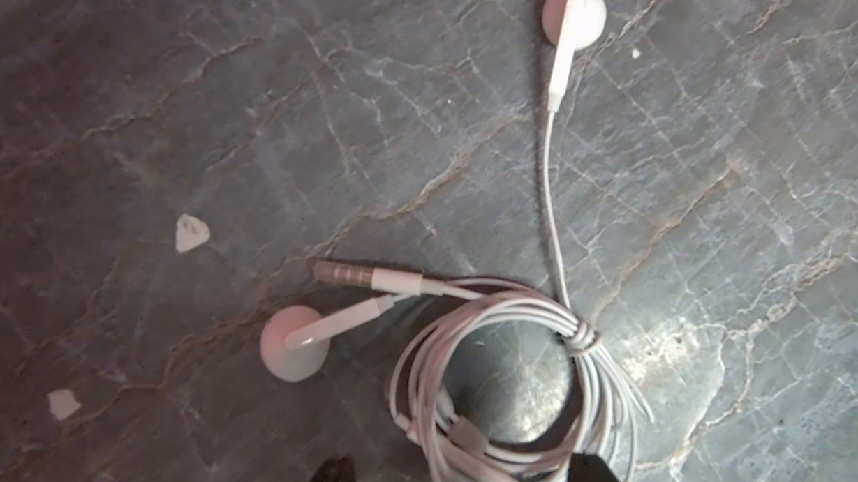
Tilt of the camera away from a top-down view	4 degrees
